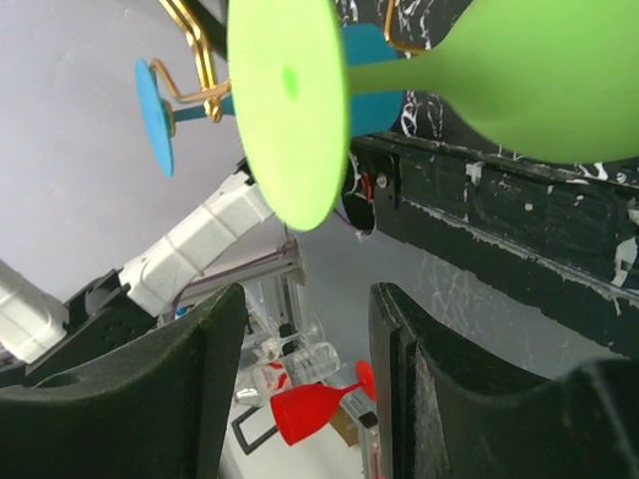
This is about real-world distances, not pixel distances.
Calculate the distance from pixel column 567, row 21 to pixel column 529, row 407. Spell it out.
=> one hundred twenty-eight millimetres
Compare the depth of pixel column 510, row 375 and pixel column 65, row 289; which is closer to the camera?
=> pixel column 510, row 375
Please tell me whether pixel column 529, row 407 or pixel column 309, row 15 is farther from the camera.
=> pixel column 309, row 15
